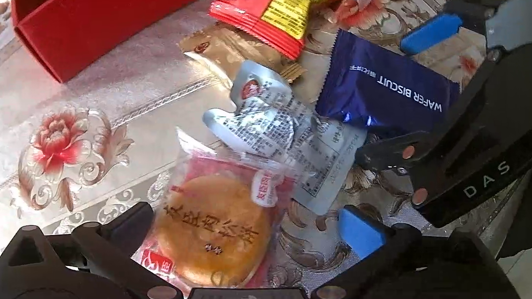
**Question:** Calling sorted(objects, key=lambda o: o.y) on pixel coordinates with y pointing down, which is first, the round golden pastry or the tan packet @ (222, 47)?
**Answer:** the tan packet

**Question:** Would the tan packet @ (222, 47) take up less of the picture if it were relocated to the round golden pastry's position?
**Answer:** no

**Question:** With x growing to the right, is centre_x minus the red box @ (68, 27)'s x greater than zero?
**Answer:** yes

